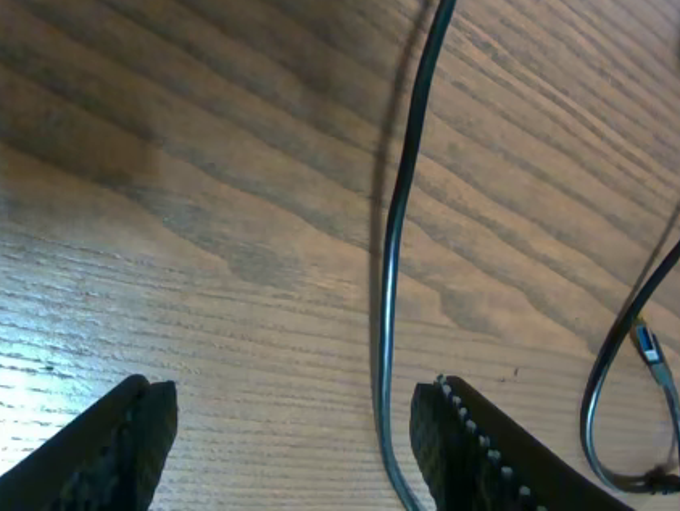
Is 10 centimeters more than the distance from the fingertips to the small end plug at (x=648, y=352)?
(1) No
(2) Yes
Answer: (1) No
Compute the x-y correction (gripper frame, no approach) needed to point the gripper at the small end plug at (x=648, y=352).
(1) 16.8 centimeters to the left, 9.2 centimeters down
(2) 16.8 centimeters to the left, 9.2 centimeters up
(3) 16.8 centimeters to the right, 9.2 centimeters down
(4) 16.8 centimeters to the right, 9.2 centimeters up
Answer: (3) 16.8 centimeters to the right, 9.2 centimeters down
